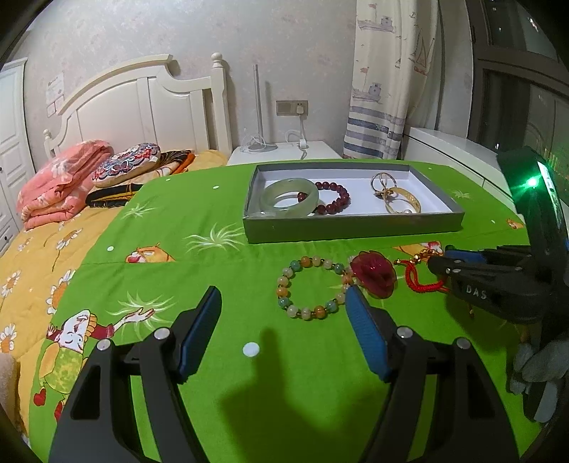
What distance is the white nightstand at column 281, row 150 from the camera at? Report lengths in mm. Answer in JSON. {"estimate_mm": 1035}
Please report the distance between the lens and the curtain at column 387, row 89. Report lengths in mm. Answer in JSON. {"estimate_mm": 717}
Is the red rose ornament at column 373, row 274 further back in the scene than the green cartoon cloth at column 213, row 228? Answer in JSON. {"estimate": false}
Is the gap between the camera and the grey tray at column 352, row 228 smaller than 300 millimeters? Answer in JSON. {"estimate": true}
